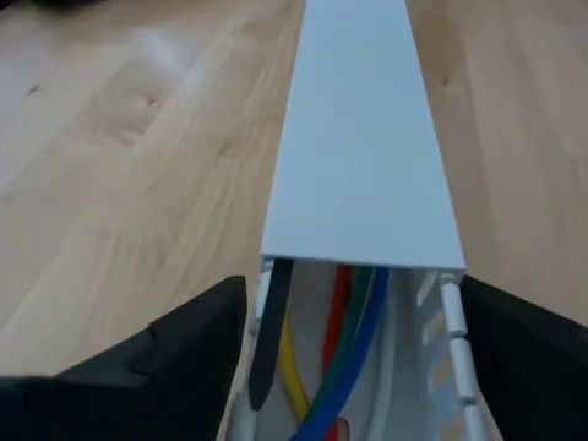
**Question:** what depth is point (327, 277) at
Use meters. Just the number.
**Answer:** 0.15

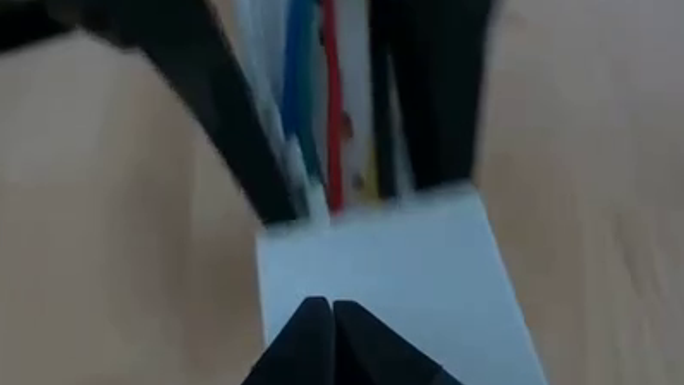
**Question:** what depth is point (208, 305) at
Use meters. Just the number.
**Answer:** 0.15

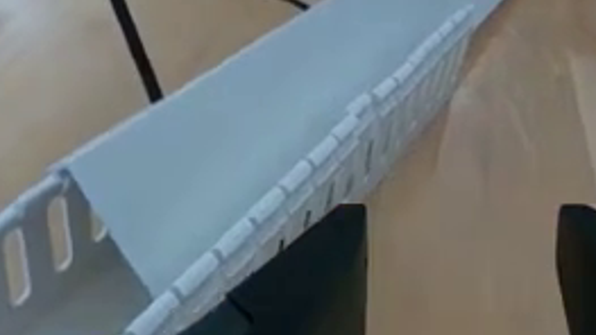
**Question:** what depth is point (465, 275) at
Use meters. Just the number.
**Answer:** 0.24

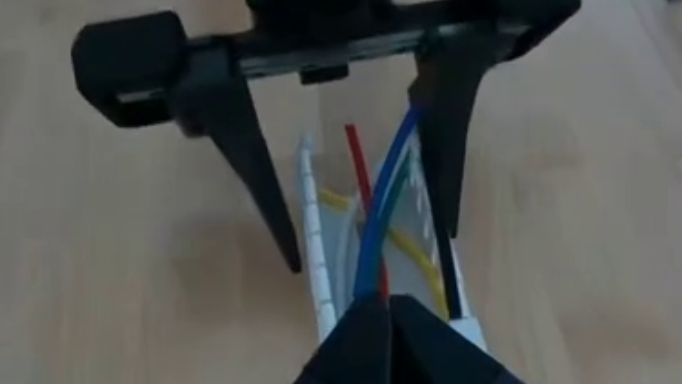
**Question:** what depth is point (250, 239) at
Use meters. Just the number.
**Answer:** 0.28

